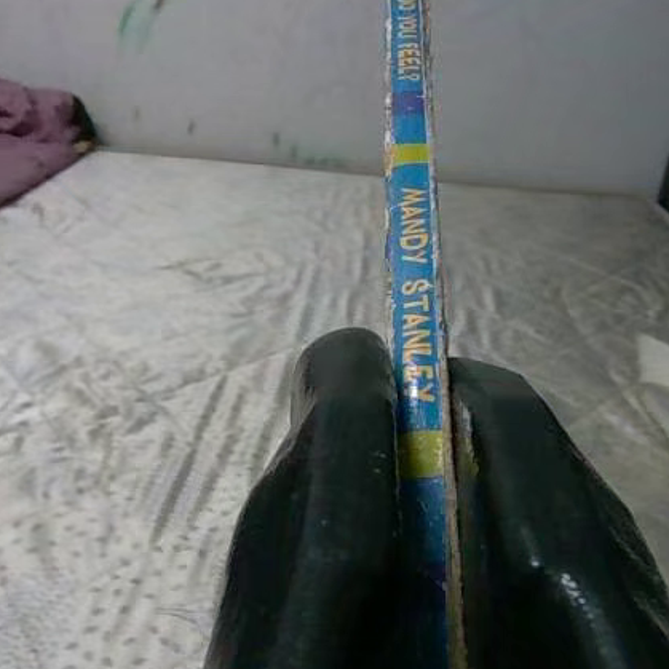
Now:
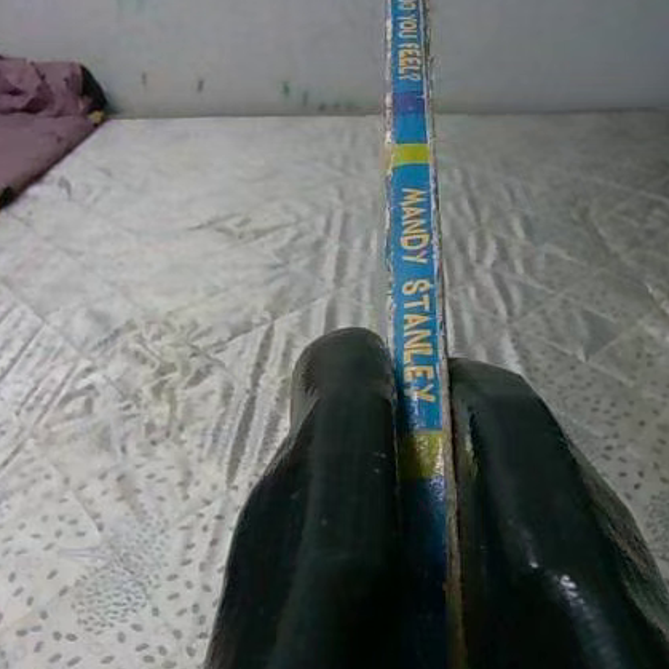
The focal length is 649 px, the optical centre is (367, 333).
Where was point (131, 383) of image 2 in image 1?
[68, 424]
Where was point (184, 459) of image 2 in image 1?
[109, 512]
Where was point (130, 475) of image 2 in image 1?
[47, 524]
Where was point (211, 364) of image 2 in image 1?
[156, 412]
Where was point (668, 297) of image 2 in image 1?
[630, 386]
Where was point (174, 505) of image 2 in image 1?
[89, 563]
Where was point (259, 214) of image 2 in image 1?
[230, 261]
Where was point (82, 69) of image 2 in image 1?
[74, 99]
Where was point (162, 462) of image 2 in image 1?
[84, 513]
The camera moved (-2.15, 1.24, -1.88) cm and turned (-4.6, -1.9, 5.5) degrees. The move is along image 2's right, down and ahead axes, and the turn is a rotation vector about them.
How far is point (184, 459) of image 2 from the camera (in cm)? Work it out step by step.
Same point in image 1: (109, 512)
Lens distortion: small
Without the rotation = (109, 512) rotated by (4.6, 1.9, -5.5) degrees = (154, 477)
Disparity in x = 154 - 184 = -30 px
Pixels from centre = 154 - 367 = -213 px
Depth = (focal length · move right - pixels from centre · move ahead) / disparity = (649 · (-2.15) - (-213) · (-1.88)) / (-30) = (-1395.35 - 400.44) / (-30) = -1795.79 / (-30) = 59.9 cm
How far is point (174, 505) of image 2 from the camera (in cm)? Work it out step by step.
Same point in image 1: (89, 563)
Lens distortion: small
Without the rotation = (89, 563) rotated by (4.6, 1.9, -5.5) degrees = (141, 527)
Disparity in x = 141 - 174 = -33 px
Pixels from centre = 141 - 367 = -226 px
Depth = (focal length · move right - pixels from centre · move ahead) / disparity = (649 · (-2.15) - (-226) · (-1.88)) / (-33) = (-1395.35 - 424.88) / (-33) = -1820.23 / (-33) = 55.2 cm
